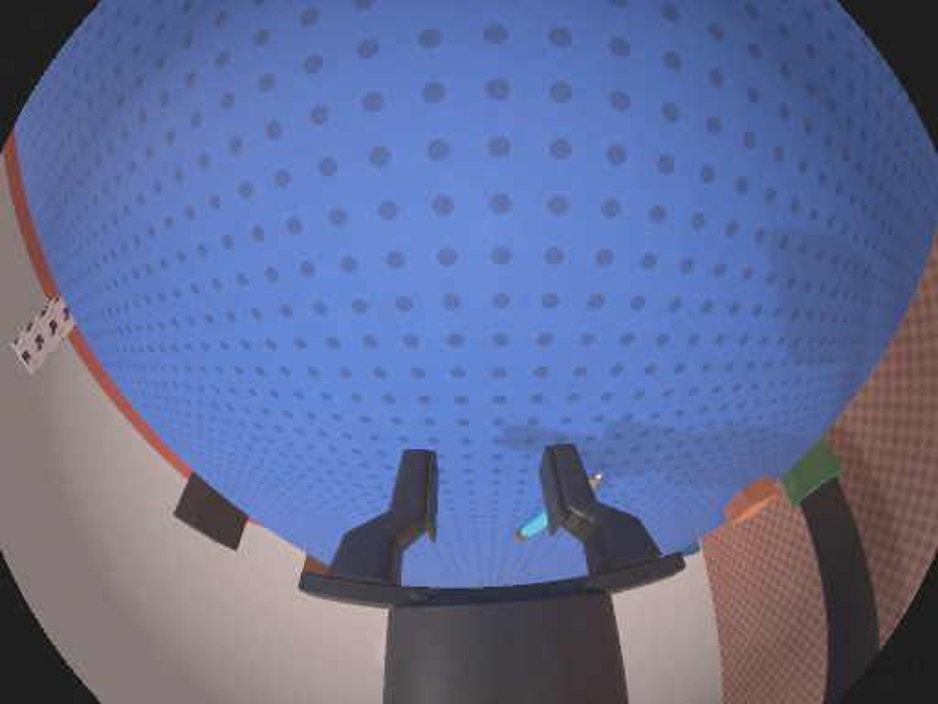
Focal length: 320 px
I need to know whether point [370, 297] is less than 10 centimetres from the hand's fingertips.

yes

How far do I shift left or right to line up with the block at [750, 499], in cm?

Close to 22.8 centimetres to the right.

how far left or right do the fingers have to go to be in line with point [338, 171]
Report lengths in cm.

3.7 centimetres to the left to line up with point [338, 171].

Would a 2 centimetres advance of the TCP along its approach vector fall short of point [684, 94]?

no

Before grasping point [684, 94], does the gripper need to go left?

no

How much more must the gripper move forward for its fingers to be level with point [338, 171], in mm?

Point [338, 171] is 15 millimetres ahead.

